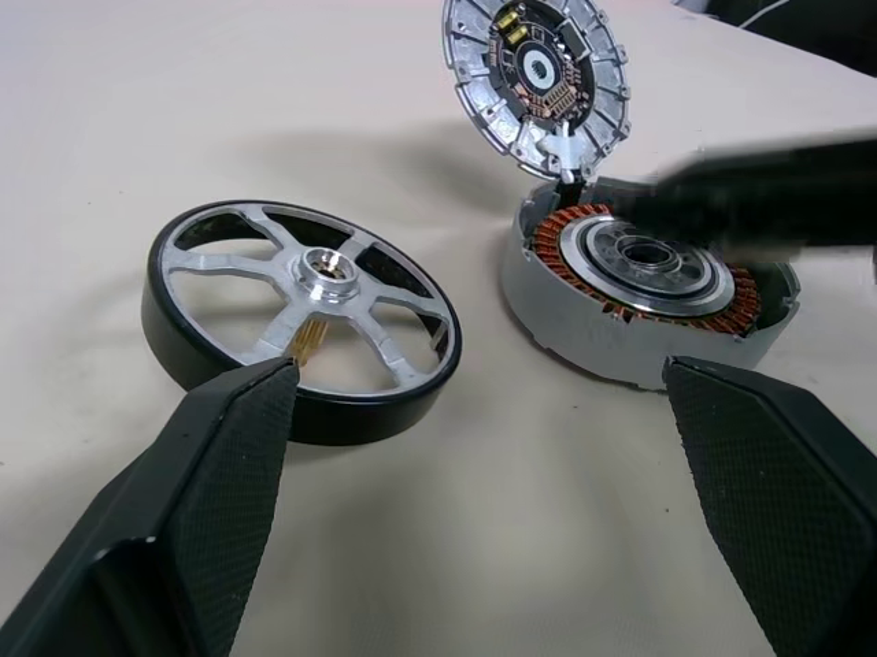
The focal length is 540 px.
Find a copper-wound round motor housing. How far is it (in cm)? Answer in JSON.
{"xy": [617, 308], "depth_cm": 16.1}
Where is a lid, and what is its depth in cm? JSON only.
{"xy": [537, 65], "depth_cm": 21.2}
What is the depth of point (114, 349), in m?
0.146
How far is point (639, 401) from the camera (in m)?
0.164
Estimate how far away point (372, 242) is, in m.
0.172
